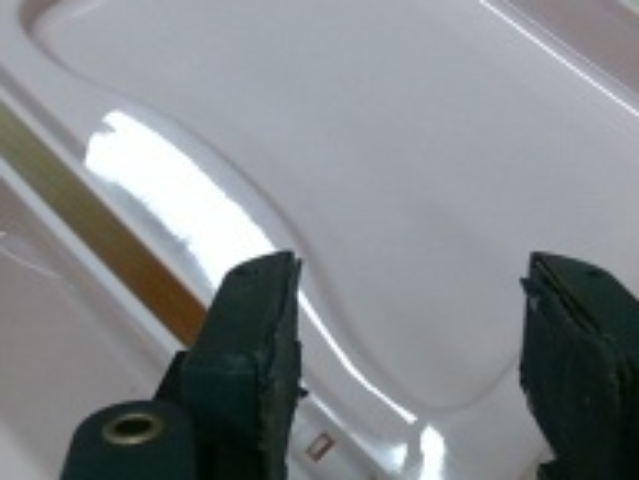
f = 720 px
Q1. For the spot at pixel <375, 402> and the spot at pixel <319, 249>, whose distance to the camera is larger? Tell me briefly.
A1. The spot at pixel <319, 249> is farther.

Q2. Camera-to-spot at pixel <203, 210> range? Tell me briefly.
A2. About 18.1 centimeters from the camera.

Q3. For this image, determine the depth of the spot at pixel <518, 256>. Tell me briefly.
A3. Its depth is about 19.5 centimeters.

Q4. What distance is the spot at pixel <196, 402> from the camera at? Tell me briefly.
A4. Roughly 7.4 centimeters.

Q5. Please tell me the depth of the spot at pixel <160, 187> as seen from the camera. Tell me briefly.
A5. Its depth is about 18.2 centimeters.

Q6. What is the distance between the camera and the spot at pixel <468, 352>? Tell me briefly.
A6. 17.7 centimeters, roughly.

